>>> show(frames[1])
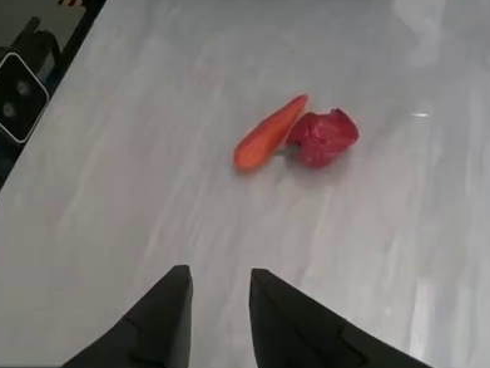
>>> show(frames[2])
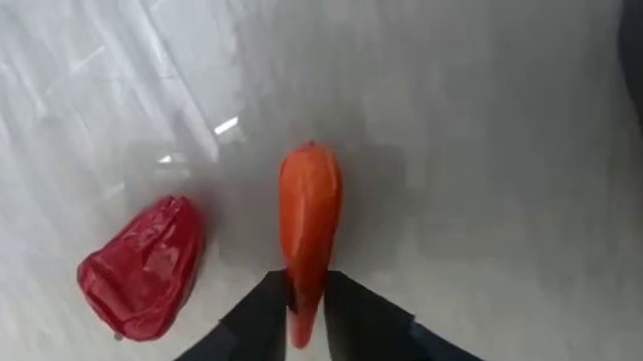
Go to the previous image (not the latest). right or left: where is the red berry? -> right
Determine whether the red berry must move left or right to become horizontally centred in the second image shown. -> right
